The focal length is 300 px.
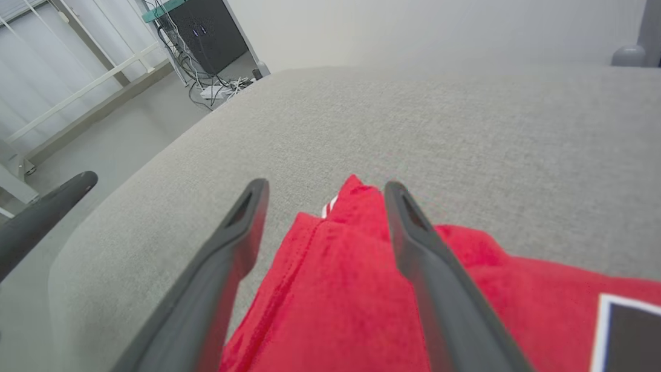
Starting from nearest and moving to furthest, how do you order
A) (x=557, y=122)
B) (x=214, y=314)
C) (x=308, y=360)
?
(x=214, y=314) → (x=308, y=360) → (x=557, y=122)

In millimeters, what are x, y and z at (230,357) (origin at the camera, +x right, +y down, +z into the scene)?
(-50, 85, 149)

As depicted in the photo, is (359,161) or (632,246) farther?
(359,161)

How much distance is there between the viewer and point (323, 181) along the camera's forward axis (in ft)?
0.82

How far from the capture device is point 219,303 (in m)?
0.07

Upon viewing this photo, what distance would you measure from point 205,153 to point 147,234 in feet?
0.42

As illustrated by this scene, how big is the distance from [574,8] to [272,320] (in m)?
0.60

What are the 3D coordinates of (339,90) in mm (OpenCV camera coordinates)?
(12, -128, 388)

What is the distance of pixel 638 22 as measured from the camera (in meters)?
0.39

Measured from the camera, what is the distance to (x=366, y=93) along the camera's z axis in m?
0.35

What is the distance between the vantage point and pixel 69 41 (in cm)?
206.6

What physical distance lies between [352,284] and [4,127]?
299.4 cm

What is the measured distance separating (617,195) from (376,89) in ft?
0.82

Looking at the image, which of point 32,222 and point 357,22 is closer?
point 32,222

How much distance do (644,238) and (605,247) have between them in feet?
0.06

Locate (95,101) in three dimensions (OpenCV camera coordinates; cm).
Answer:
(-192.4, -68.7, 232.6)

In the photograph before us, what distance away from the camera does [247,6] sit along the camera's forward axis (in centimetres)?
85.0

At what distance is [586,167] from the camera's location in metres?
0.18

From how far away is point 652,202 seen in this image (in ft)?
0.49

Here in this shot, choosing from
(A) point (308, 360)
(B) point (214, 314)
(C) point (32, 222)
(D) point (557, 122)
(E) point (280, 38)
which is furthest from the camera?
(E) point (280, 38)

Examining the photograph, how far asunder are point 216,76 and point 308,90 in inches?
58.76

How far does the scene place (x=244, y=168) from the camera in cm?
31.5

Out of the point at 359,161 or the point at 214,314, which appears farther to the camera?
the point at 359,161
